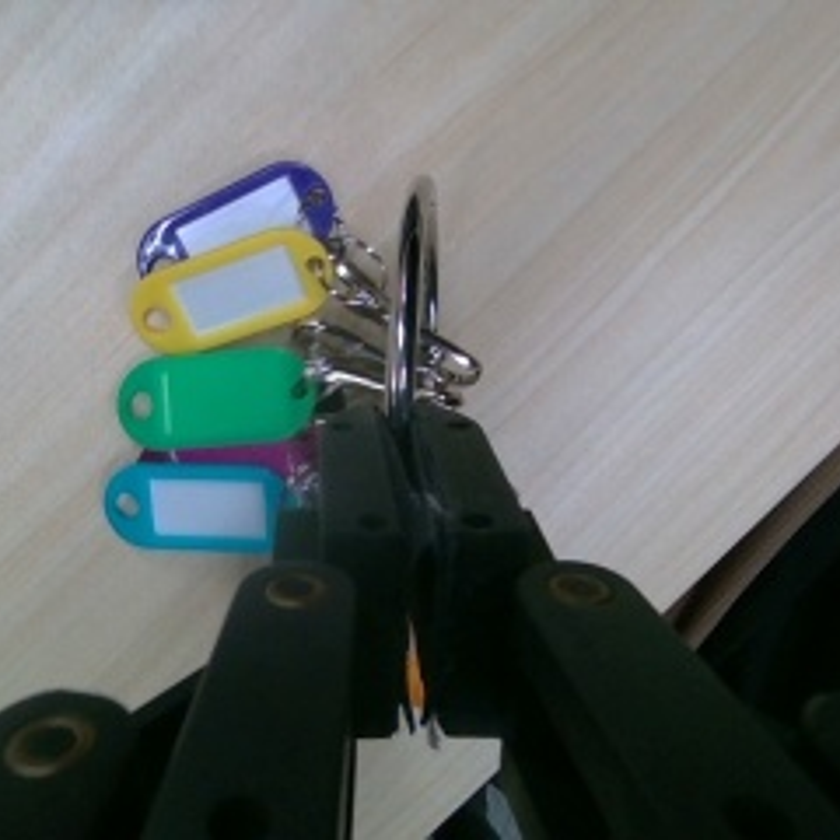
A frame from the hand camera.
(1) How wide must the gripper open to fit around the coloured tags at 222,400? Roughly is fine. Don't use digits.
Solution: two centimetres
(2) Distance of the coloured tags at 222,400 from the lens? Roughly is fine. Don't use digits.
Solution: eighteen centimetres
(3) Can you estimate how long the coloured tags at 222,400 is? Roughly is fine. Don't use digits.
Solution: five centimetres
